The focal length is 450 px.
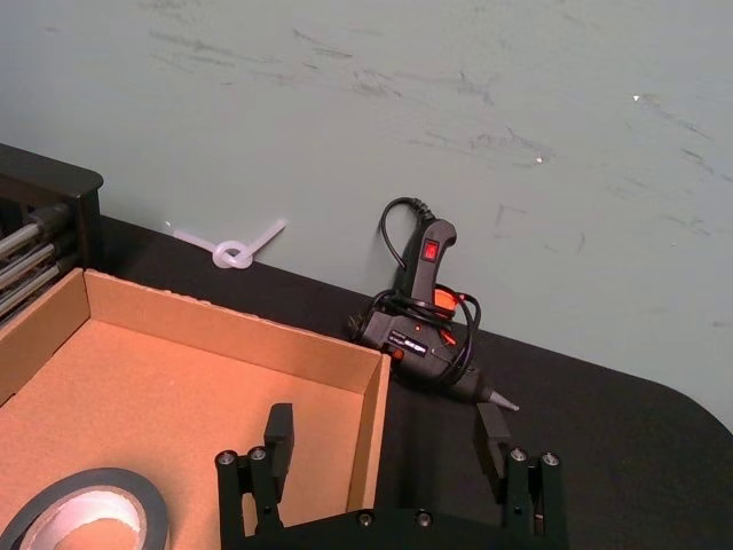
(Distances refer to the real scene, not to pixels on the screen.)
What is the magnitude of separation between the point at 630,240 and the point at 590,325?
0.079 metres

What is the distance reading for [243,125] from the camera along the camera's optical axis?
0.312m

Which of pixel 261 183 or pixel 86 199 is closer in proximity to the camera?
pixel 86 199

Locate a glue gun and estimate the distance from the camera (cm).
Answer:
(424, 328), 30.1 cm

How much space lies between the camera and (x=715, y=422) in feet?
1.188

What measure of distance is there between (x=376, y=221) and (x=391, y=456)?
163mm

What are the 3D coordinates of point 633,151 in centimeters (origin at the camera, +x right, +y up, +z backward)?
(16.4, 8.1, -27.7)

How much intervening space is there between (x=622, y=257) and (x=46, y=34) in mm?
428

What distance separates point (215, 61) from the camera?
0.956 ft

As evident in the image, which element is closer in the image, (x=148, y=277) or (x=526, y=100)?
(x=526, y=100)

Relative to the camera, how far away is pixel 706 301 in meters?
0.328

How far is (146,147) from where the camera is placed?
338 mm

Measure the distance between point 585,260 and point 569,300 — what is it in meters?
0.037

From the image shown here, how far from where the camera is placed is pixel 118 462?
0.228 m

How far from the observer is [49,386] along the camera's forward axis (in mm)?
252

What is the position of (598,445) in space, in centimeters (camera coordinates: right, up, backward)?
(16.1, -11.5, -31.4)

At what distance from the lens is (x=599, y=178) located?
289 millimetres

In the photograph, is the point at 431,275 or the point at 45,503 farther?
the point at 431,275
